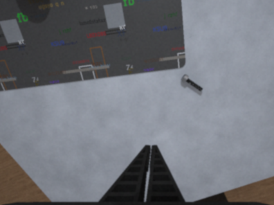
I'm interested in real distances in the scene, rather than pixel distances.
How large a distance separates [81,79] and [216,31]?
266 millimetres

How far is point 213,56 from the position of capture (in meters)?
0.260

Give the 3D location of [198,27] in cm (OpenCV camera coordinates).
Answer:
(10.8, -13.2, 25.2)

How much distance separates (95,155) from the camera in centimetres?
36.0

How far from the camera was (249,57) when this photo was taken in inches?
9.81

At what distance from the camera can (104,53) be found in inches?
11.45

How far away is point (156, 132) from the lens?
1.051 feet

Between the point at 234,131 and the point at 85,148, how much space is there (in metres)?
0.335

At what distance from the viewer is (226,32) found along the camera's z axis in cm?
24.6

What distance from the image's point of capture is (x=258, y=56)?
24.6cm

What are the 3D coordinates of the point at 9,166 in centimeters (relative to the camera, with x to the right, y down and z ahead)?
(-124.6, 63.9, 167.1)

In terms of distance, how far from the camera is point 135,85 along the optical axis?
0.982 feet

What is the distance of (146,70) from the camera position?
286 millimetres

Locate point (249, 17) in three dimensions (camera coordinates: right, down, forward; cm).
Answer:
(19.2, -14.6, 23.4)
